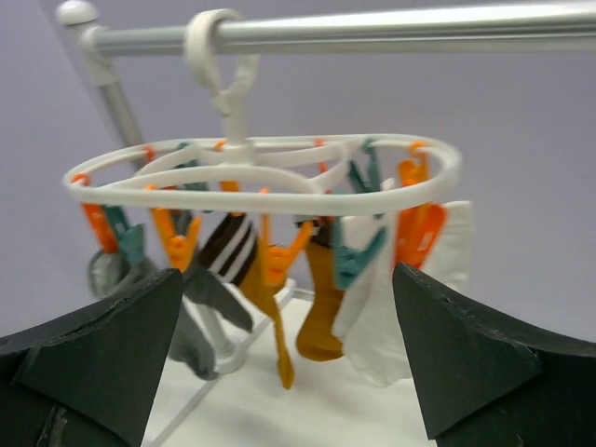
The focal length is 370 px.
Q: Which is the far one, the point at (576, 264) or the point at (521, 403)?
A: The point at (576, 264).
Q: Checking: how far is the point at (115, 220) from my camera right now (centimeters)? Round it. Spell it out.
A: Twenty-eight centimetres.
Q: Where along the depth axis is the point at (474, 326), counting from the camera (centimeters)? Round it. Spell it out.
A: Eight centimetres.
